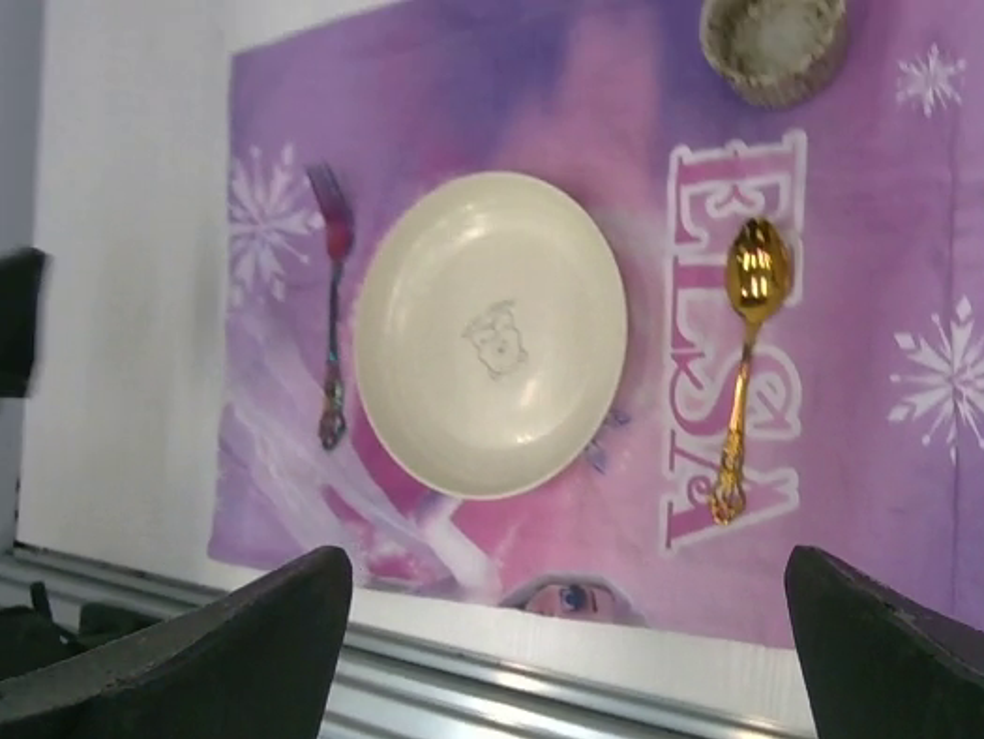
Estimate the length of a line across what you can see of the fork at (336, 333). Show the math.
True span ≈ 20.2 cm
Opposite edges: (328, 165), (341, 437)
Span in pixels = √((341 - 328)² + (437 - 165)²) = 272 px
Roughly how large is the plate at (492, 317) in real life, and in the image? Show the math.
True span ≈ 19.8 cm
Opposite edges: (491, 173), (491, 497)
Span in pixels = 497 - 173 = 324 px
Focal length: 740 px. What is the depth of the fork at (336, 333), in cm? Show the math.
Depth = focal length × true span / span in pixels = 740 × 20.2 / 272 = 55.0 cm
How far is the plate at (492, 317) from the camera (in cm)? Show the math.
Depth = focal length × true span / span in pixels = 740 × 19.8 / 324 = 45.2 cm
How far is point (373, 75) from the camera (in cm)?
52.2
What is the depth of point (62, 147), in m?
0.691
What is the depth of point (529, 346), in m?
0.459
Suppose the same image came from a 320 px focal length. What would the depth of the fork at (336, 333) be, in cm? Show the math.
Depth = focal length × true span / span in pixels = 320 × 20.2 / 272 = 23.8 cm
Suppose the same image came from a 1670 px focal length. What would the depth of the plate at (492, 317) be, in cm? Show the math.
Depth = focal length × true span / span in pixels = 1670 × 19.8 / 324 = 102.1 cm
